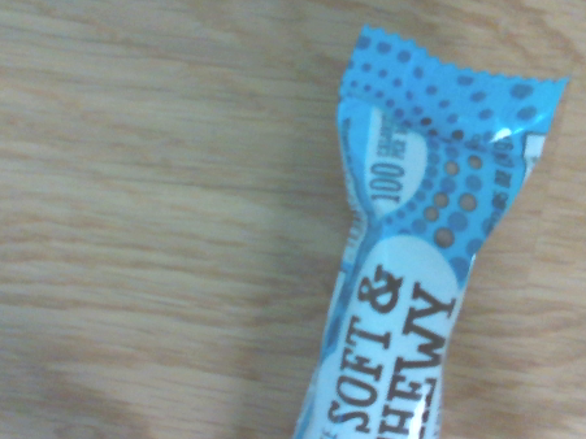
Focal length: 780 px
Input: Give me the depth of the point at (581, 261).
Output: Estimated at 175mm.
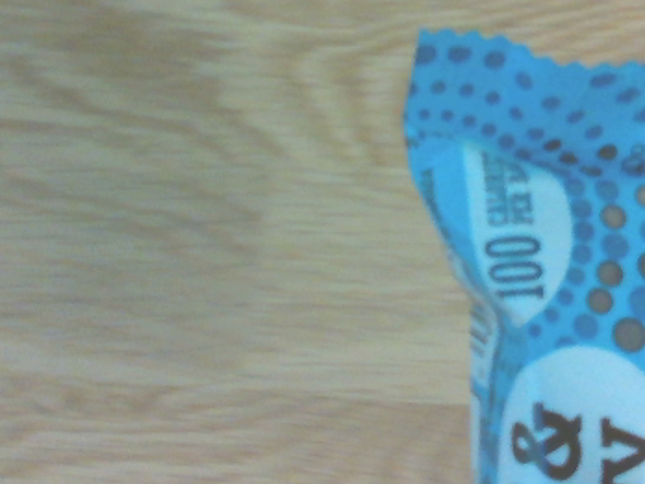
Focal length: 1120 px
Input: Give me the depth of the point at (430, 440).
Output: Estimated at 250mm.
